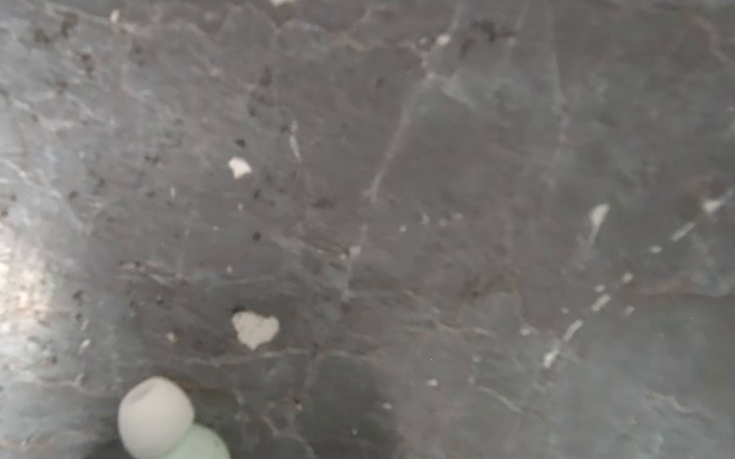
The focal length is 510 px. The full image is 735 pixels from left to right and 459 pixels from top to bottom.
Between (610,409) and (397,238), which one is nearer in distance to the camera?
(397,238)

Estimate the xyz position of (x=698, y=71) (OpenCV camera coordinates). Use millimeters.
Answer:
(56, -26, 103)

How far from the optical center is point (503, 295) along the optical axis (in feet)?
0.339

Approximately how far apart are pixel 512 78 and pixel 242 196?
4.9cm

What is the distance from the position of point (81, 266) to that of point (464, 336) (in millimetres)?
71

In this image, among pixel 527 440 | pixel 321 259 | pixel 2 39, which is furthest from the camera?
pixel 527 440

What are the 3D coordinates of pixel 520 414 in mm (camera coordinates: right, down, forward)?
(29, 34, 112)

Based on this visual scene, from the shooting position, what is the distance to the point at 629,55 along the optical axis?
99mm

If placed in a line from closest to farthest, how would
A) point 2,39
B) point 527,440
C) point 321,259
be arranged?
1. point 2,39
2. point 321,259
3. point 527,440

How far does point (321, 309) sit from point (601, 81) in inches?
2.39

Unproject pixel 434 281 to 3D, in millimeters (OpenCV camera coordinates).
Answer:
(11, 9, 98)

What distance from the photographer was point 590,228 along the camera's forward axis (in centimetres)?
10.5

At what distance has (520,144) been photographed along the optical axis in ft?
0.317

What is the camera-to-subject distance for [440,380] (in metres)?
0.104

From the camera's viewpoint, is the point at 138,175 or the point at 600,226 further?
the point at 600,226

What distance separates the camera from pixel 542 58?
9.4 cm

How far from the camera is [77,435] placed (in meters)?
0.085

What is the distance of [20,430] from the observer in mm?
81

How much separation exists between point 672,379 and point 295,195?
86mm

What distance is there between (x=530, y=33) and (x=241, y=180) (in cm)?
5.3

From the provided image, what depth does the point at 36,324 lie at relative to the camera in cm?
7.8

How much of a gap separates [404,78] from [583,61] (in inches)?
1.24

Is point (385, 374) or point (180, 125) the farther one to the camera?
point (385, 374)
